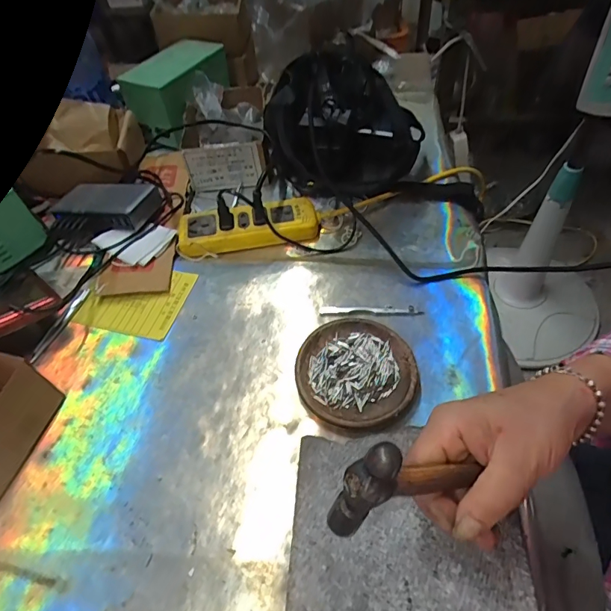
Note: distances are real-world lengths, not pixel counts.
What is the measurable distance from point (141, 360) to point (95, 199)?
24.7 centimetres

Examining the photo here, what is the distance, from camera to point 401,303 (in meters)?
0.476

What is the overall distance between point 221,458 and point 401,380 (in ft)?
0.589

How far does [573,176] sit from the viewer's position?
806 millimetres

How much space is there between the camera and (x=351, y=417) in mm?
398

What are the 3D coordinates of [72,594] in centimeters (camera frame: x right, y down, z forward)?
(-17.9, 22.3, 34.0)

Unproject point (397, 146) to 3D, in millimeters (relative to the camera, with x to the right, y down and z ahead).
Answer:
(126, -219, 607)

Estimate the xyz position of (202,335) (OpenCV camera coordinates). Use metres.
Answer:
(-0.111, 0.033, 0.475)

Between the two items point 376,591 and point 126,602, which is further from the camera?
point 126,602

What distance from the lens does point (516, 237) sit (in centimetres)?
124.6

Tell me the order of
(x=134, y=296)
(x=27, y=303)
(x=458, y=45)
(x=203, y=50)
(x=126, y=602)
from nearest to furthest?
(x=126, y=602), (x=27, y=303), (x=134, y=296), (x=203, y=50), (x=458, y=45)

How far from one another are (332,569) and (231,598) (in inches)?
3.81

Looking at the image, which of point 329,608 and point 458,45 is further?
point 458,45

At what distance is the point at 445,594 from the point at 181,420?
261mm

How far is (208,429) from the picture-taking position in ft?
1.350

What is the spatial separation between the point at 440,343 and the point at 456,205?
8.95 inches

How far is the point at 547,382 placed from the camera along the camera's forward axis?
290 millimetres

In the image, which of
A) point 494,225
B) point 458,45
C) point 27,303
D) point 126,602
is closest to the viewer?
point 126,602

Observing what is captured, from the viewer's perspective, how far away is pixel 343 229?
577 millimetres

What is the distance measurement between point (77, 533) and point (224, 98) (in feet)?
2.019

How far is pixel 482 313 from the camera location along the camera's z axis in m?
0.458

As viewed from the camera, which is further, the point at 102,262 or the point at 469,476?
the point at 102,262

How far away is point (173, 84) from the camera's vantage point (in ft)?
2.110
